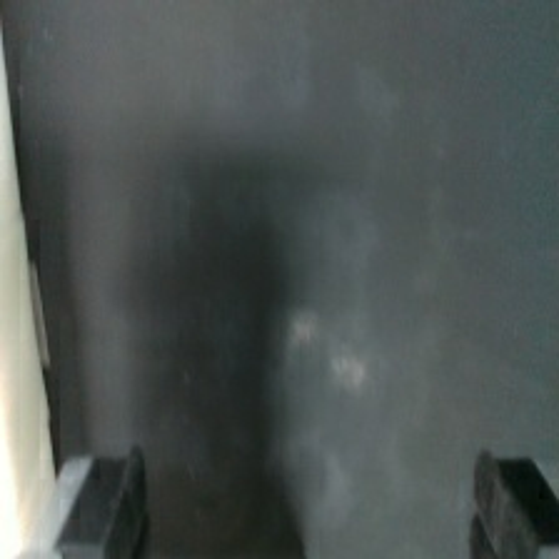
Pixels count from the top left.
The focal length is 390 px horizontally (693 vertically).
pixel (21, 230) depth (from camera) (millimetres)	147
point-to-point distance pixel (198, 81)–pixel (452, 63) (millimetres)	91
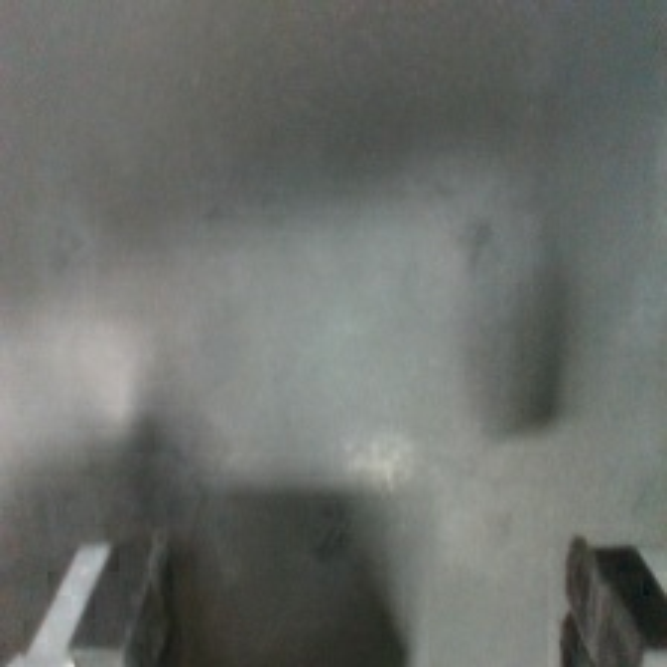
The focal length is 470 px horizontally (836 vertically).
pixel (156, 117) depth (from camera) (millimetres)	70
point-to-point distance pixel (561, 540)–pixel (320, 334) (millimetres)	61
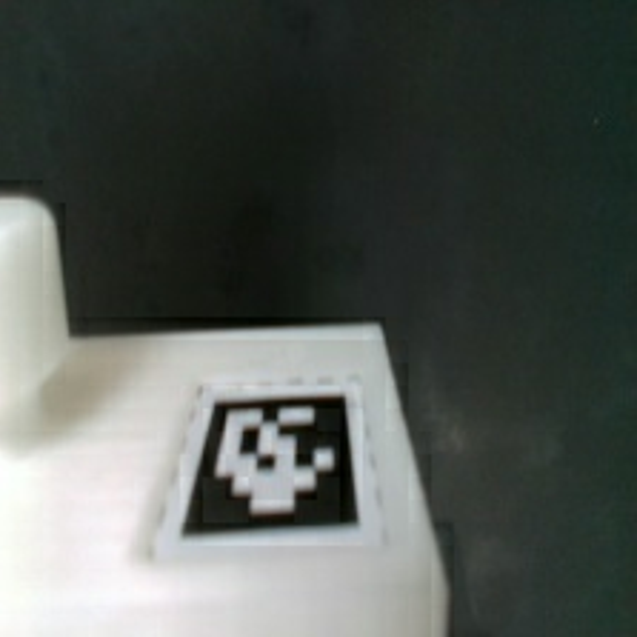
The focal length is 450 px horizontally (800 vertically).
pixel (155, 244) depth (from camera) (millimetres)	128
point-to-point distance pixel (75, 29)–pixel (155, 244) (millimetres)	36
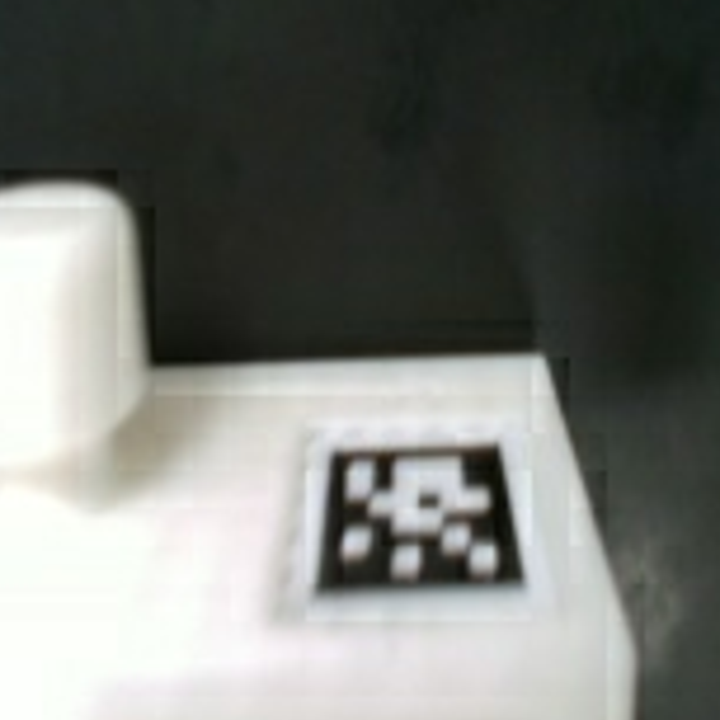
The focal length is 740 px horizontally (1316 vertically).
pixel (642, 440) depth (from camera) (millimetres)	107
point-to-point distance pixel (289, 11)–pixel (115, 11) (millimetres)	22
